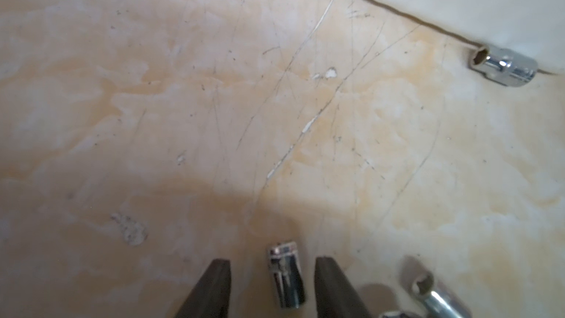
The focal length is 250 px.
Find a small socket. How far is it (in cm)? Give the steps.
Position in the image: (286, 280)
Endpoints: (273, 278), (300, 273)
Span in the image = √((300 - 273)² + (278 - 273)²) = 27 px
Physical span ≈ 1.1 cm
Distance = focal length × physical span / span in the image = 250 × 1.1 / 27 = 10.2 cm
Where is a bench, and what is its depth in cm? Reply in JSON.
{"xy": [105, 86], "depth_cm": 11.8}
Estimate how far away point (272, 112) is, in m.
0.126
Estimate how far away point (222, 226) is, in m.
0.108
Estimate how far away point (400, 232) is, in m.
0.119
